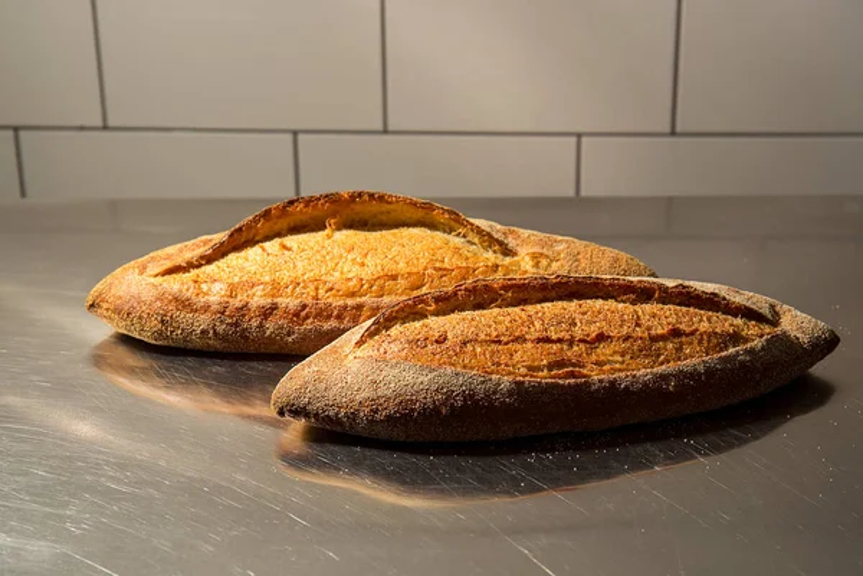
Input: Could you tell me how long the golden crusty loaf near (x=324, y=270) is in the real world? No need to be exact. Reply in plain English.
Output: Roughly 30 cm.
